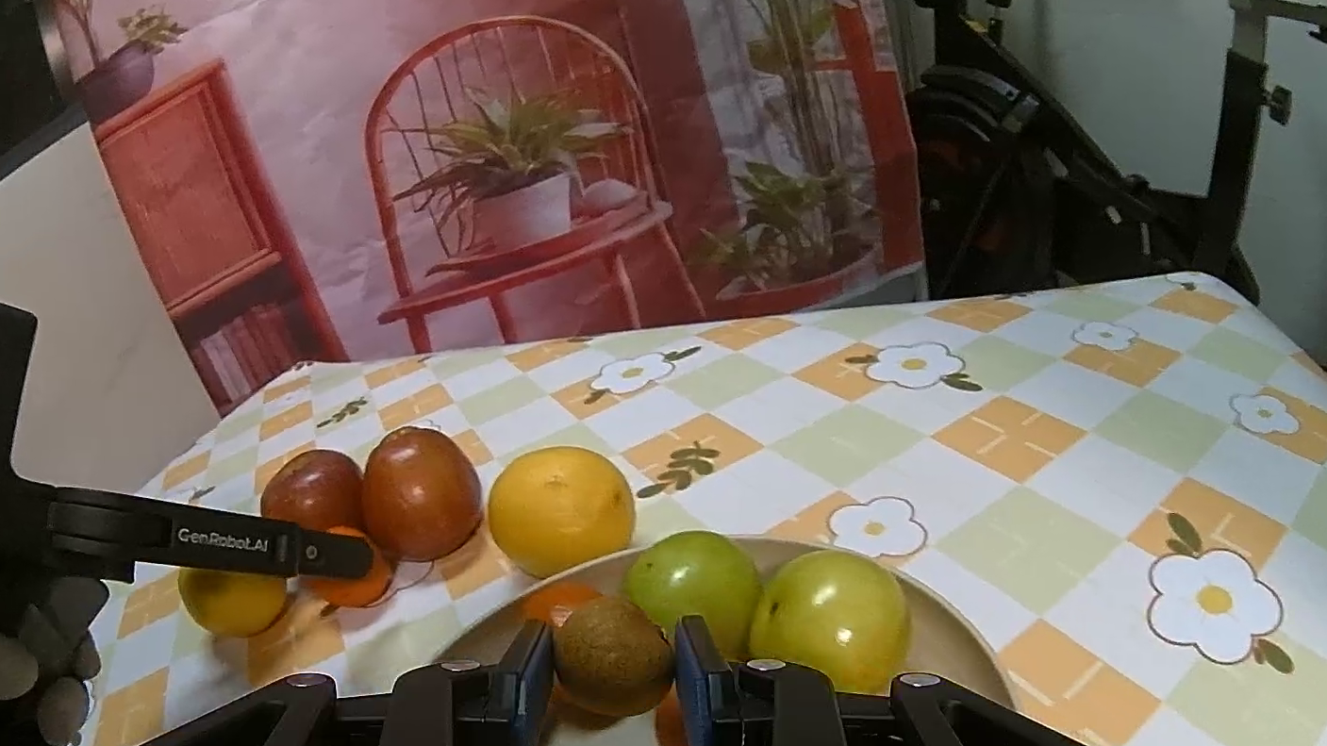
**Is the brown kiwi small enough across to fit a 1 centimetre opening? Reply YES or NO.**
NO.

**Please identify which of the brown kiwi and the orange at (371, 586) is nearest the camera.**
The brown kiwi.

